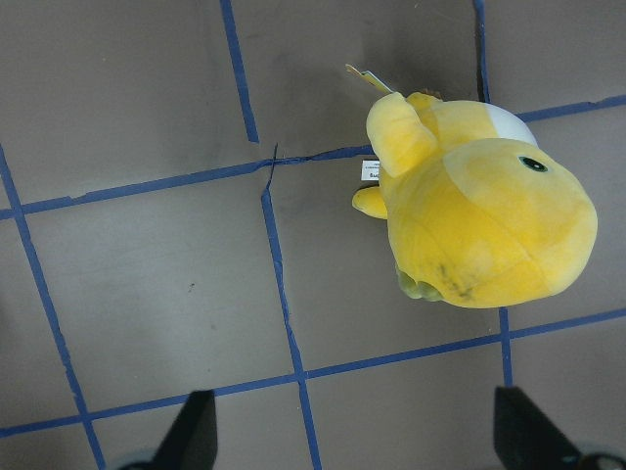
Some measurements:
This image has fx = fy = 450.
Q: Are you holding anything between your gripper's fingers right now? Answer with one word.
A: No
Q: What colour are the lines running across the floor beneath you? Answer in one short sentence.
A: The lines on the floor are blue.
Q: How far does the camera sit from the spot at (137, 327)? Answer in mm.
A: 481 millimetres
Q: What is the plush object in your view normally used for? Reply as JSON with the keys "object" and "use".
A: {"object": "plush toy", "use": "playing with or cuddling"}
